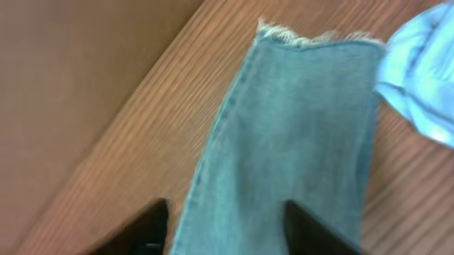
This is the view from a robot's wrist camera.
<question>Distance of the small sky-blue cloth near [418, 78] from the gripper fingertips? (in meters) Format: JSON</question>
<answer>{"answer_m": 0.181}</answer>
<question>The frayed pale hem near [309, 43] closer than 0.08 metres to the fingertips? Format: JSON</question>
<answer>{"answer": false}</answer>
